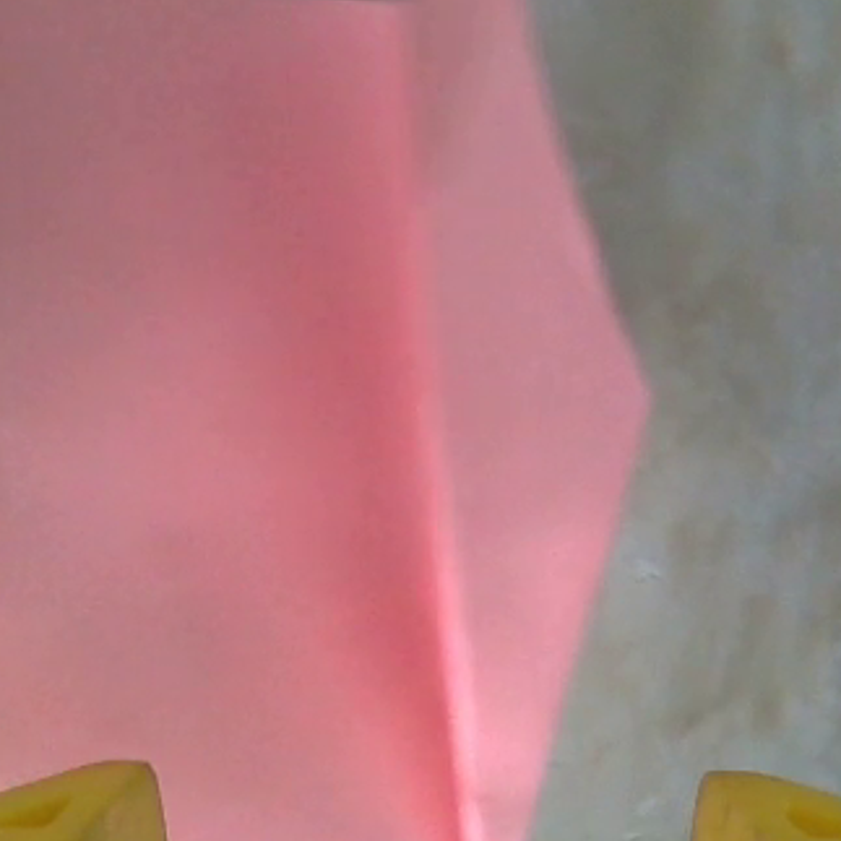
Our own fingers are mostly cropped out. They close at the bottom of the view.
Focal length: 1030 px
camera to the pink paper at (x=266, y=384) distance pls
Options: 16 cm | 9 cm
-> 16 cm
To aim straight at the pink paper, how far up or down in the end effector's frame should the gripper travel? Roughly is fine.
-> 1 cm up
The pink paper is on the left or the right of the end effector?
Options: left | right
-> left
